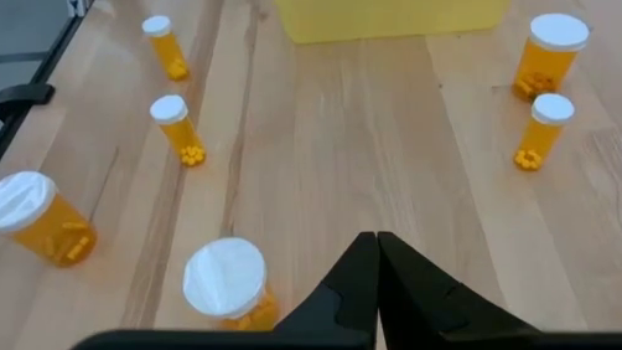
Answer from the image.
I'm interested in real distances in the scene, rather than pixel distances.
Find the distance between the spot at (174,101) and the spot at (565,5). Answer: The Euclidean distance from the spot at (174,101) to the spot at (565,5) measures 43.7cm.
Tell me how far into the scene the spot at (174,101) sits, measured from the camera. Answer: The z-distance from the camera to the spot at (174,101) is 31.8cm.
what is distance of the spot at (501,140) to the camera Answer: From where the picture was taken, the spot at (501,140) is about 33.3cm away.
